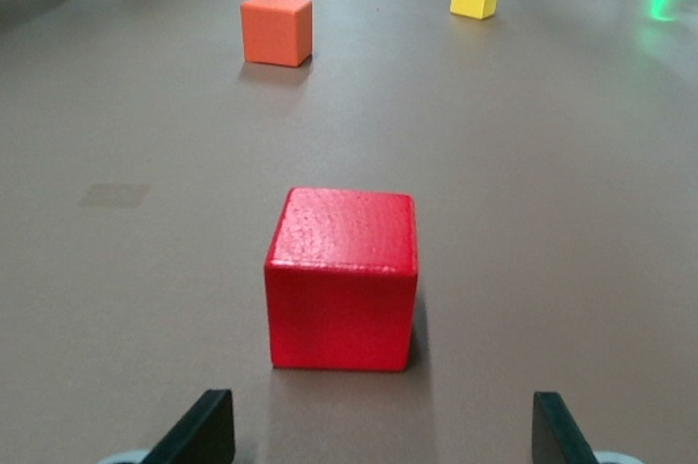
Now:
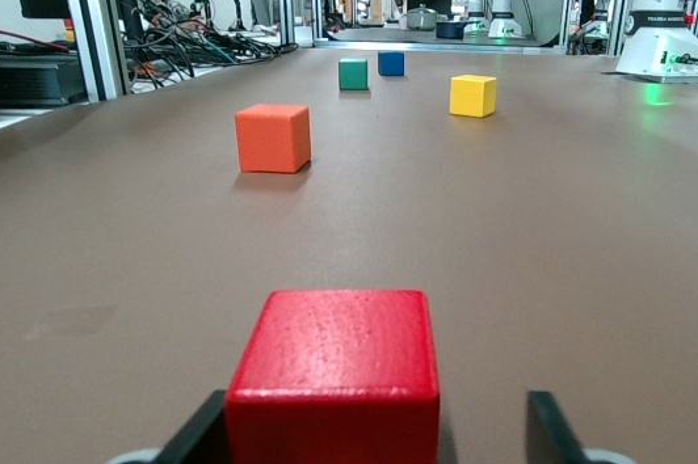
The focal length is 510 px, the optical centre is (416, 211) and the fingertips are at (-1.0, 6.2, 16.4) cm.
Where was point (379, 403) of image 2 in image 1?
[374, 277]
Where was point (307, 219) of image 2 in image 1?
[310, 116]
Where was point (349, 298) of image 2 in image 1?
[353, 197]
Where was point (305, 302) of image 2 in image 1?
[318, 198]
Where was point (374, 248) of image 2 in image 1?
[371, 149]
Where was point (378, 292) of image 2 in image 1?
[375, 194]
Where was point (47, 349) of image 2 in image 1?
[98, 217]
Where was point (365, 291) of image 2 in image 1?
[365, 193]
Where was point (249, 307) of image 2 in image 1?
[264, 196]
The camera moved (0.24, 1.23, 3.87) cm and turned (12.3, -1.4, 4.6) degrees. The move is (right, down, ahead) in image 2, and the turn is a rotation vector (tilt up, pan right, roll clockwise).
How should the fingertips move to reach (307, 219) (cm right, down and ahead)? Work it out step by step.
Match in image 1: (310, 116)
Lens distortion: small
Corrected for the turn = (310, 116) rotated by (-12.3, 1.4, -4.6) degrees = (322, 235)
Disparity in y = 235 − 219 = 16 px
Pixels from centre = 235 − 211 = 24 px
Depth = (focal length × move down − pixels from centre × move ahead) / disparity = (510 × 1.23 − 24 × 3.87) / 16 = (627.3 − 92.88) / 16 = 534.42 / 16 = 33.4 cm
Right of the camera = (x − centre x) × depth / focal length = (307 − 416) × 33.4 / 510 = -7.1 cm
Down from the camera = (y − centre y) × depth / focal length = (219 − 211) × 33.4 / 510 = 0.5 cm
From the fingertips = (right, down, depth) − fingertips = (-7.1, 0.5, 33.4) − (-1.0, 6.2, 16.4) = (-6.1, -5.7, 17.0) cm
If I closed now, would that point be between the fingertips? no
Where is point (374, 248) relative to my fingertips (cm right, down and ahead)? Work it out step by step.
Match in image 1: (371, 149)
Lens distortion: small
Corrected for the turn = (371, 149) rotated by (-12.3, 1.4, -4.6) degrees = (383, 262)
Disparity in y = 262 − 248 = 14 px
Pixels from centre = 262 − 211 = 51 px
Depth = (focal length × move down − pixels from centre × move ahead) / disparity = (510 × 1.23 − 51 × 3.87) / 14 = (627.3 − 197.37) / 14 = 429.93 / 14 = 30.7 cm
Right of the camera = (x − centre x) × depth / focal length = (374 − 416) × 30.7 / 510 = -2.5 cm
Down from the camera = (y − centre y) × depth / focal length = (248 − 211) × 30.7 / 510 = 2.2 cm
From the fingertips = (right, down, depth) − fingertips = (-2.5, 2.2, 30.7) − (-1.0, 6.2, 16.4) = (-1.5, -4.0, 14.3) cm
If I closed now, would that point be between the fingertips? no
